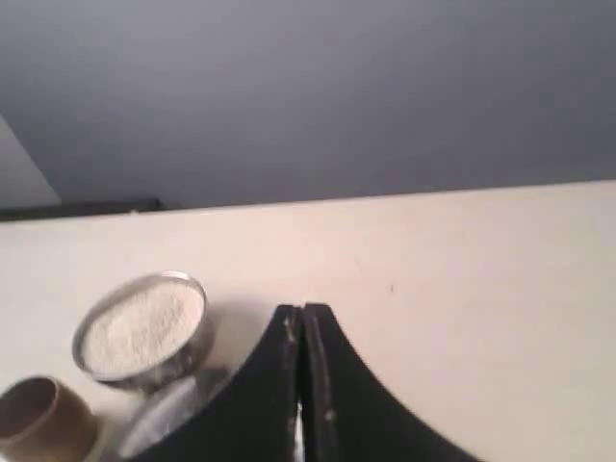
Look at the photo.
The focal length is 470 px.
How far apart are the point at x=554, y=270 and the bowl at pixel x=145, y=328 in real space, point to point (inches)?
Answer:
About 17.0 in.
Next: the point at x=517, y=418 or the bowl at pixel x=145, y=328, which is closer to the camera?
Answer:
The point at x=517, y=418.
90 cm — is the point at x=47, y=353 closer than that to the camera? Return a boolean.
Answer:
True
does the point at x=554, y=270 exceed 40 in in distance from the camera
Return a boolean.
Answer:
False
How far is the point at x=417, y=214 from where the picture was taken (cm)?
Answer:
About 63.0 cm.
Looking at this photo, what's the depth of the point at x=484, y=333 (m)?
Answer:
About 0.463 m.
